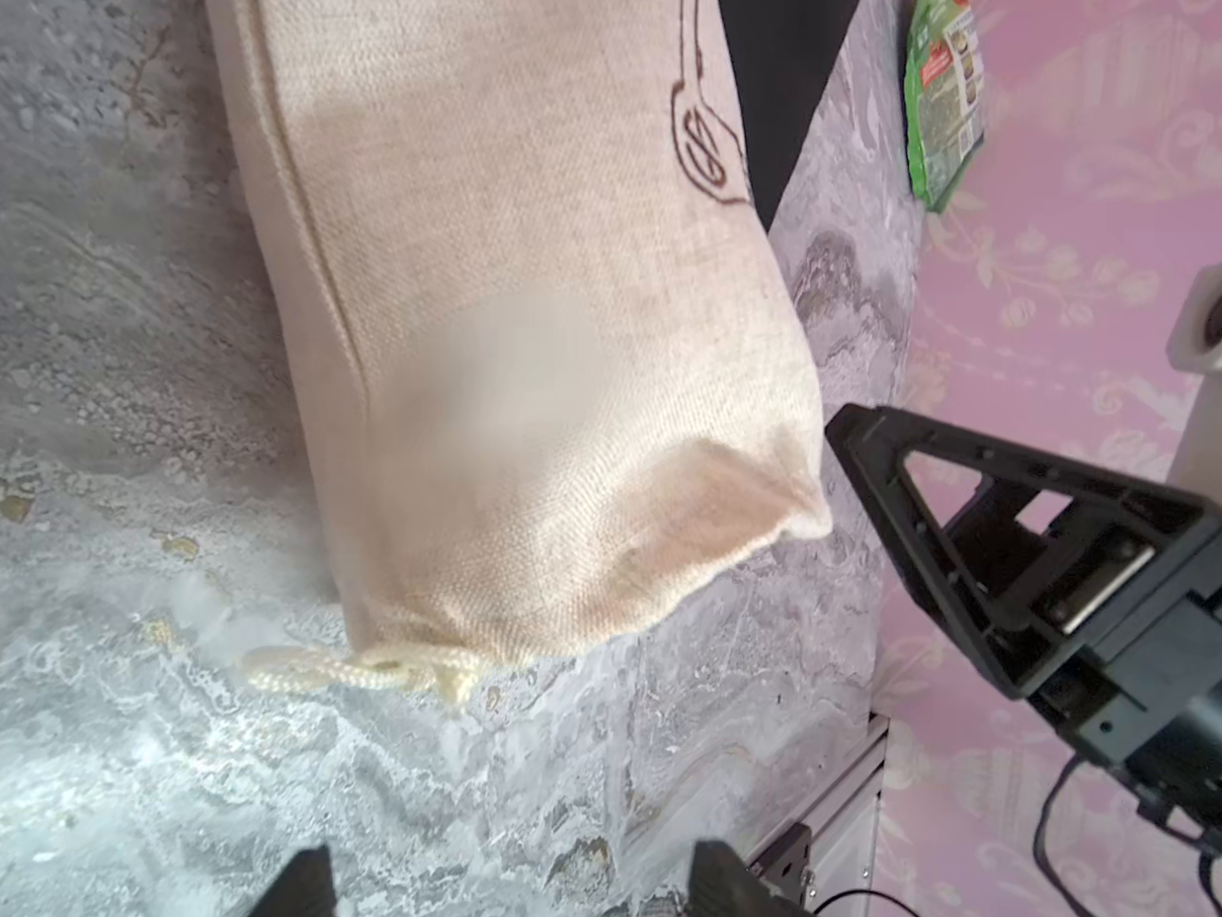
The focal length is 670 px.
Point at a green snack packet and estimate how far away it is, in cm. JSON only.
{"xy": [940, 53], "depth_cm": 48.6}
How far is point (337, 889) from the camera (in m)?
0.206
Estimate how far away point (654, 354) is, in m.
0.138
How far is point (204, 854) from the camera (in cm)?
17.4
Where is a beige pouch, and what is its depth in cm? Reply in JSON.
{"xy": [558, 387], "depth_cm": 13.2}
